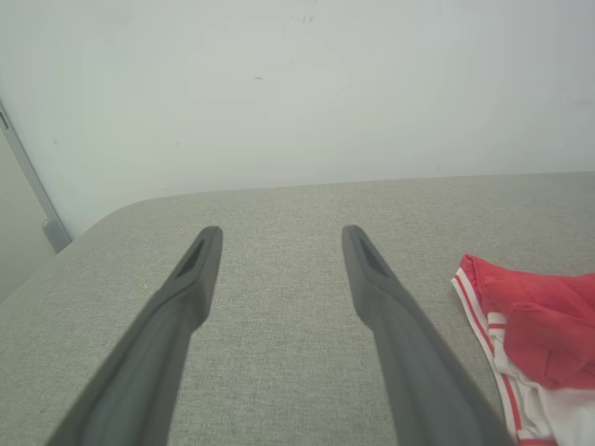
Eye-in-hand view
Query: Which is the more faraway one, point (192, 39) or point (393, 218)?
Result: point (192, 39)
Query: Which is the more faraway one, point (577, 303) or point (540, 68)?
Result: point (540, 68)
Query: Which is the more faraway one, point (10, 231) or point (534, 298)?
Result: point (10, 231)
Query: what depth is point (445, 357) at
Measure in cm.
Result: 6 cm
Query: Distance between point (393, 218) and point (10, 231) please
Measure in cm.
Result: 88 cm
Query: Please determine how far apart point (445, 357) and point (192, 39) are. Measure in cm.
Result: 68 cm
